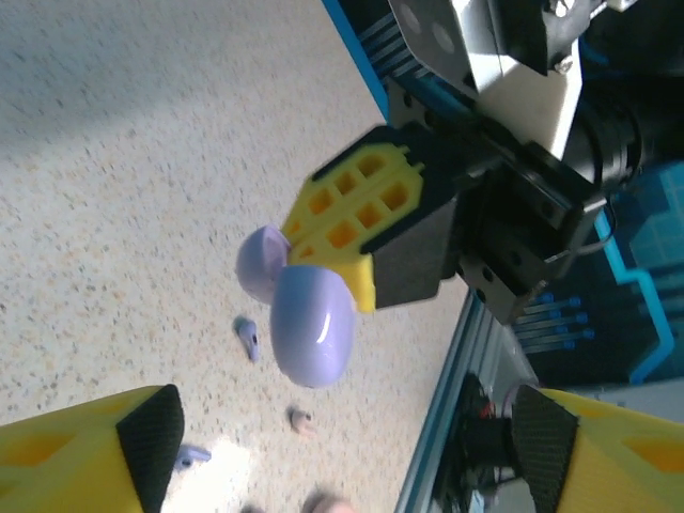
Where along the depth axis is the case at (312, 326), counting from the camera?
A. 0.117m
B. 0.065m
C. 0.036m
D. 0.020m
A
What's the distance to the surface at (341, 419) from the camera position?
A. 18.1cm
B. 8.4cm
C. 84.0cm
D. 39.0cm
D
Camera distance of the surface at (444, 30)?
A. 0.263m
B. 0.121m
B
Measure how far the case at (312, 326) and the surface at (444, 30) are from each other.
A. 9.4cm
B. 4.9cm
A
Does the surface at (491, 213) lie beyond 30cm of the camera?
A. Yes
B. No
B
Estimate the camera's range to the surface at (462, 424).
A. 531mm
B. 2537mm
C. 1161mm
A
